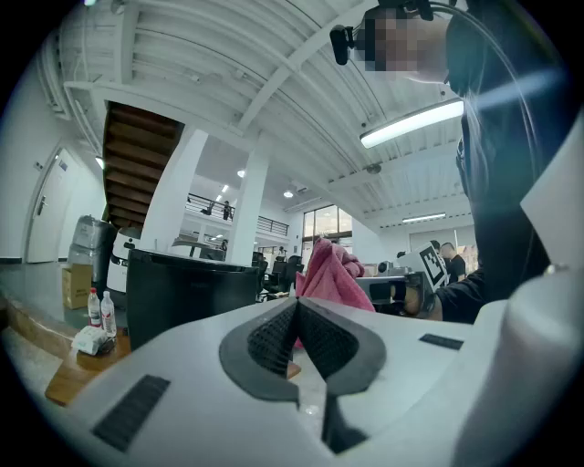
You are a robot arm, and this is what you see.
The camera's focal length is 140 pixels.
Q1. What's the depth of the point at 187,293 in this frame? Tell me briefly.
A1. Its depth is about 33 cm.

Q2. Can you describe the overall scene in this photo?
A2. A wide fisheye view shows a bright indoor space with a white beamed ceiling, white columns and an upper level with railings. A gripper is in the foreground, with something soft and pink just beyond its tips. A person in dark clothing stands close by on the right, and there are bottles and a cardboard box on the left.

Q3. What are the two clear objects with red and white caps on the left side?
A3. They are plastic bottles.

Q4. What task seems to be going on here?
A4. The gripper appears to be handling or reaching for a soft pink piece of fabric.

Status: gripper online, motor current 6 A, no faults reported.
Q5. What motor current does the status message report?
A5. The reported motor current is 6 A.

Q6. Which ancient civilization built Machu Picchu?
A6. The Inca

